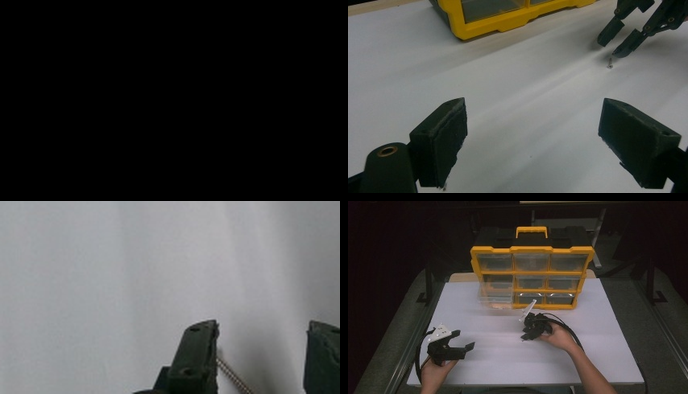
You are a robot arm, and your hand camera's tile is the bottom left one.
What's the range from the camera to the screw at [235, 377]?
Approximately 0.123 m
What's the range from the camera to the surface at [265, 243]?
Approximately 0.138 m
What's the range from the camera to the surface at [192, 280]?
Approximately 0.140 m
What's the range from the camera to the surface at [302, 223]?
Approximately 0.137 m
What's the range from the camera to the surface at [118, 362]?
Approximately 0.136 m
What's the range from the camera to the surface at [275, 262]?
Approximately 0.134 m
